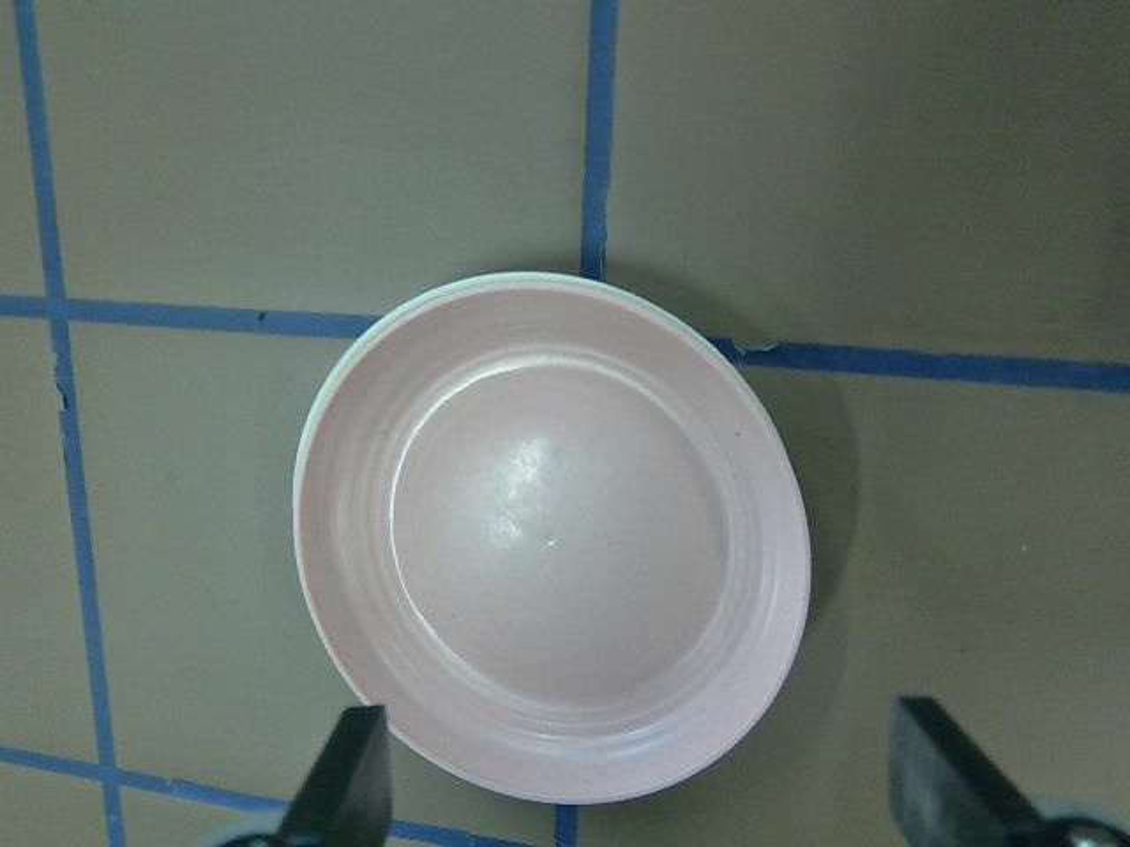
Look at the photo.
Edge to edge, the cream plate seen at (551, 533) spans 7.9 inches.
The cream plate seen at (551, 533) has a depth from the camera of 13.2 inches.
